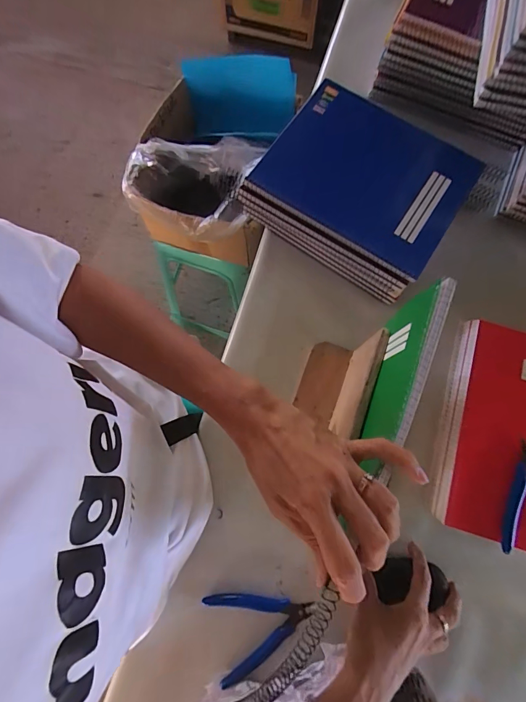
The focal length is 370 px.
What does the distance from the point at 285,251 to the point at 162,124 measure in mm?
379

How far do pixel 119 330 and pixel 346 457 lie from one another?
0.216 metres

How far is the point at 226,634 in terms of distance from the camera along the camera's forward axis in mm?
408

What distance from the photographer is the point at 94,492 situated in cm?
22.1

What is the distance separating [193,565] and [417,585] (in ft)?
0.788

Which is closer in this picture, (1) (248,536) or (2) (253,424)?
(2) (253,424)

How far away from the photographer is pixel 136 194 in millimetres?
633

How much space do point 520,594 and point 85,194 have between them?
63.04 inches

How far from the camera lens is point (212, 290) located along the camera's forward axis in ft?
4.325

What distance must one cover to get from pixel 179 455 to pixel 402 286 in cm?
32.7

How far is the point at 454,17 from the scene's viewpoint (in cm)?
48.5

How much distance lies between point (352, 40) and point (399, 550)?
30.80 inches

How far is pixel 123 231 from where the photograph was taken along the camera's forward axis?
1.421 meters

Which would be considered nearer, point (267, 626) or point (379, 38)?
point (267, 626)

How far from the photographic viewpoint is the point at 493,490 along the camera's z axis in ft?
1.373

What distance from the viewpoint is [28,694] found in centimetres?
16.9

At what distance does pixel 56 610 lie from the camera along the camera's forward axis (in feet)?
0.627

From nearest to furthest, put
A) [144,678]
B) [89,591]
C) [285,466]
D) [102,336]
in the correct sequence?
[89,591], [285,466], [102,336], [144,678]

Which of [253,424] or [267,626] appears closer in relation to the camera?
[253,424]

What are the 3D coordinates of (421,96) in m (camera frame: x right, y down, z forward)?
(0.225, -0.362, 0.522)

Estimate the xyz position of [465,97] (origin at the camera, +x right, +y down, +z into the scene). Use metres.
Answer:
(0.275, -0.343, 0.498)

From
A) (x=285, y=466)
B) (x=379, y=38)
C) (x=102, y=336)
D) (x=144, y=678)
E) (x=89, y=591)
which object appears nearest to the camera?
(x=89, y=591)

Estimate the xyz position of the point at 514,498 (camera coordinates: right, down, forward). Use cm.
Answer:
(28.2, 16.5, 41.1)
